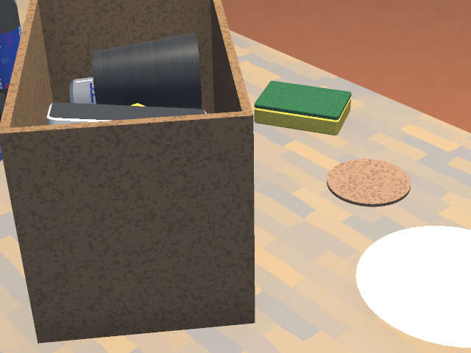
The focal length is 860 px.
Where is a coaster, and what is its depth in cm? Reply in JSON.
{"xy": [369, 182], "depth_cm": 99.3}
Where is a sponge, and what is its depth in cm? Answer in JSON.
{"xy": [302, 107], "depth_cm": 109.9}
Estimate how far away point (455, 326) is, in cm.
78.7
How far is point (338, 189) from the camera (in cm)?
98.2
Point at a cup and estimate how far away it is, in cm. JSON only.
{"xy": [149, 73], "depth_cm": 82.0}
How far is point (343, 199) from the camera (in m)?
0.969
